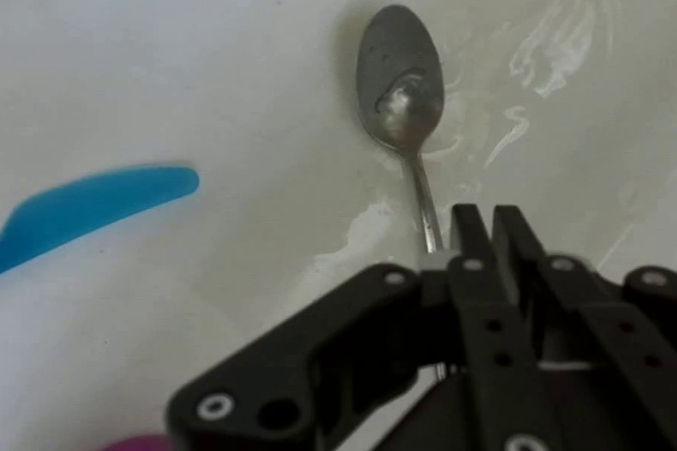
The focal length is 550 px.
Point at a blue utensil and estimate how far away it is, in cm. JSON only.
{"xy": [52, 236], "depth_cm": 22.7}
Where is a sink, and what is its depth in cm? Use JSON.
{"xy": [82, 25], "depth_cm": 22.1}
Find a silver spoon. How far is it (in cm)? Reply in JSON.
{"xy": [400, 85], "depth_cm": 24.8}
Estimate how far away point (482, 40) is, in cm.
26.1
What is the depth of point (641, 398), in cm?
7.9
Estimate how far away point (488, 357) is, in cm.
8.9
